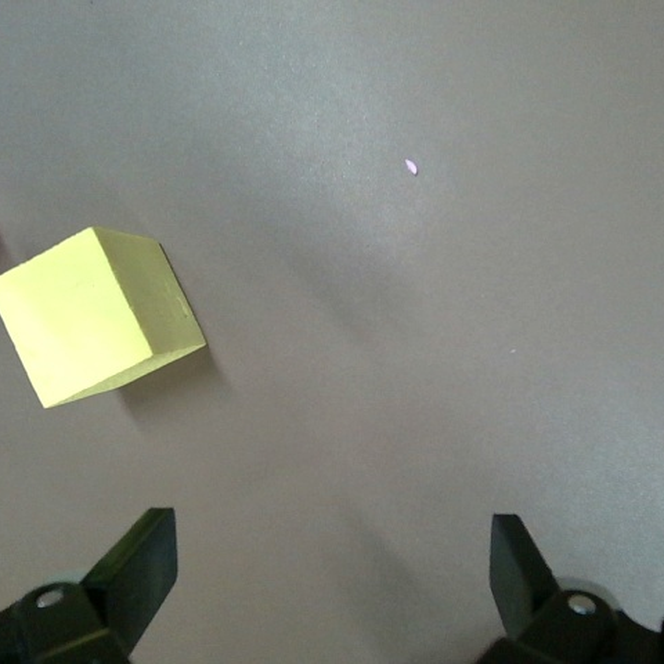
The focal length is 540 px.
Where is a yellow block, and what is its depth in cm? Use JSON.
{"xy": [94, 311], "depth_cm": 23.6}
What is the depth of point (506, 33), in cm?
26.2
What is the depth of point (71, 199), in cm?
29.4
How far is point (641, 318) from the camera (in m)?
0.27
